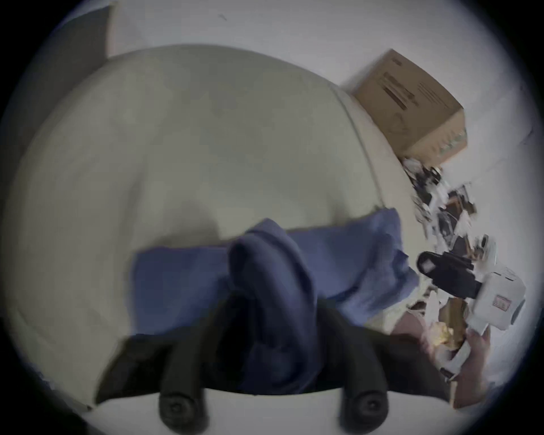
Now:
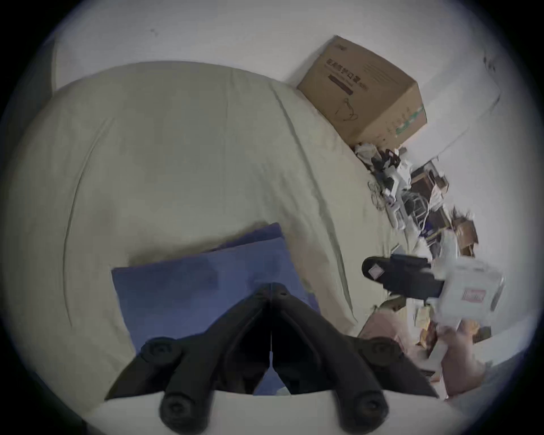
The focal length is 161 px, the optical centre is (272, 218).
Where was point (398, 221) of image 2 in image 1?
[432, 236]
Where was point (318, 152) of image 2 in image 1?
[378, 158]
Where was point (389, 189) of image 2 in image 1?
[427, 205]
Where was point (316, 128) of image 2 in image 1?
[373, 135]
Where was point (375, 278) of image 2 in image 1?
[426, 272]
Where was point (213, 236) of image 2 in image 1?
[312, 208]
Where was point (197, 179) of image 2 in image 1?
[294, 154]
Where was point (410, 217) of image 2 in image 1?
[442, 235]
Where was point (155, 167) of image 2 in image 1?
[253, 132]
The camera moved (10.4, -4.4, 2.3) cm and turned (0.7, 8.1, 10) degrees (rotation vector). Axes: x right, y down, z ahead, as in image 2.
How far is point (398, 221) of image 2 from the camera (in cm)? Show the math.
In image 1: (432, 236)
Lens distortion: too large to triangulate
Estimated depth ≈ 54.7 cm
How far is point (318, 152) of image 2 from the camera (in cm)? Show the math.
In image 1: (378, 158)
Lens distortion: too large to triangulate
Estimated depth ≈ 46.8 cm
